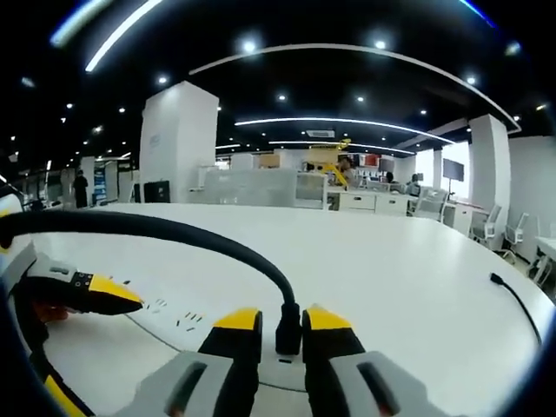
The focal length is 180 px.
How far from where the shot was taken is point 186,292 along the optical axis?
17.1 cm

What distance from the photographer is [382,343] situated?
10.6 centimetres

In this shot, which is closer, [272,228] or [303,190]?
[272,228]

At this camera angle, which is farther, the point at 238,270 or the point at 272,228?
the point at 272,228

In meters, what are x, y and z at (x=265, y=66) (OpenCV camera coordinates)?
(-0.240, -2.465, 2.190)

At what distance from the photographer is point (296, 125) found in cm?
457.5

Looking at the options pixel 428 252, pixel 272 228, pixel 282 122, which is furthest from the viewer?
pixel 282 122

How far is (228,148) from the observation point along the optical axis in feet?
16.345

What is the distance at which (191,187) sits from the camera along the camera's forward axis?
8.416ft

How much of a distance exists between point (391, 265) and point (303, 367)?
0.690 feet

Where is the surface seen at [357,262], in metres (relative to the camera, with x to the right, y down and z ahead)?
(0.115, 0.064, 0.252)

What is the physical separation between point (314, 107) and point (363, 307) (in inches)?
179.29

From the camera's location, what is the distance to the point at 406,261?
24.1cm

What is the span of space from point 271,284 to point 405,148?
21.470 feet

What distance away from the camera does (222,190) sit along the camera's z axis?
0.805 m

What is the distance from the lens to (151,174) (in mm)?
2318

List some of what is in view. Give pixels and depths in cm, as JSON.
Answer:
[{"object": "white desk", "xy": [391, 261], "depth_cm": 25.0}, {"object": "white power strip", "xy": [166, 317], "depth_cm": 12.7}, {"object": "black USB plug", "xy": [288, 334], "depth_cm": 10.2}]

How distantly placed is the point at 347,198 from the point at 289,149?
142.75 inches
